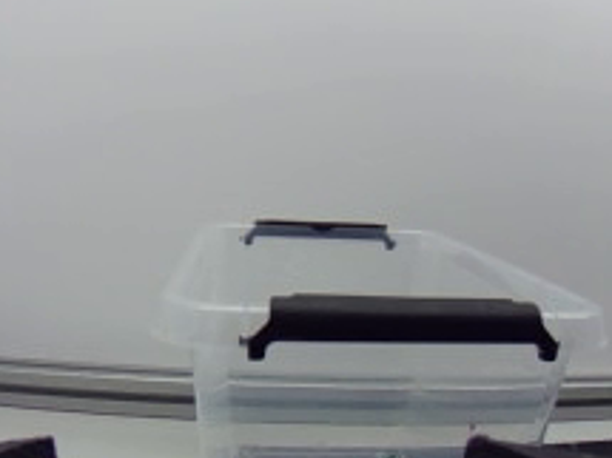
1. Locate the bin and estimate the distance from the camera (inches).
(399, 325), 9 inches
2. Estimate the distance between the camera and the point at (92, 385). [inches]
23 inches
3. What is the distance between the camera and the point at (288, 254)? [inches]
20 inches
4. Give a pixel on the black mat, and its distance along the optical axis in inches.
There isn't a black mat in this view.
